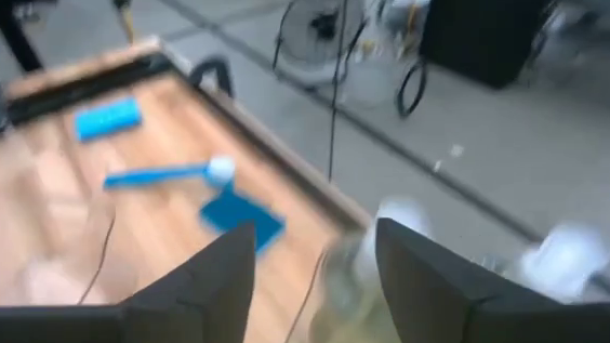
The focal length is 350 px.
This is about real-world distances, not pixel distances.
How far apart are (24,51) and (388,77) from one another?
193.2cm

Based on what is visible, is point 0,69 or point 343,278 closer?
point 343,278

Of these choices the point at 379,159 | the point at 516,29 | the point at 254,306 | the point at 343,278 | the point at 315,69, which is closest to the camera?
the point at 343,278

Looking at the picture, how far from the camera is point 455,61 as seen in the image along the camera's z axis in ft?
7.515

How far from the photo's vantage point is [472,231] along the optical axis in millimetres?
1486

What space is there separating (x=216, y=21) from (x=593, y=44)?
265.8 centimetres

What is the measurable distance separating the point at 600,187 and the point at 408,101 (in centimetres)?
98.2

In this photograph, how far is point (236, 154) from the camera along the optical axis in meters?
0.557

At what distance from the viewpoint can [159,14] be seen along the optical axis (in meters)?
3.086

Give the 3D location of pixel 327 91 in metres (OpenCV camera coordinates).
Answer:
(0.134, -0.498, 2.205)

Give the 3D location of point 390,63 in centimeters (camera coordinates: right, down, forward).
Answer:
(59.0, -74.8, 246.4)

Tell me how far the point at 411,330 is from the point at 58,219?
1.708 feet

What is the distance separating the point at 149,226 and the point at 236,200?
0.390 feet

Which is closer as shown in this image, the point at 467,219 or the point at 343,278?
the point at 343,278

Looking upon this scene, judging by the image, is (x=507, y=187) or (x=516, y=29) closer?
(x=507, y=187)

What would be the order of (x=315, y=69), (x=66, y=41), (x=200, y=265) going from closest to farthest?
(x=200, y=265), (x=315, y=69), (x=66, y=41)

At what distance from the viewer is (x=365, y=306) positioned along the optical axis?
222mm

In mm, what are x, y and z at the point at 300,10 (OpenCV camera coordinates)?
(-31, -919, 2002)

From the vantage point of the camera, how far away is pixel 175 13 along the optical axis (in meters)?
3.102

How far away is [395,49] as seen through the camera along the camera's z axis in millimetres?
2567

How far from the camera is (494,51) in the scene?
6.916ft

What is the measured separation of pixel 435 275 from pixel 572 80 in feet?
9.295

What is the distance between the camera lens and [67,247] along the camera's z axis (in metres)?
0.428
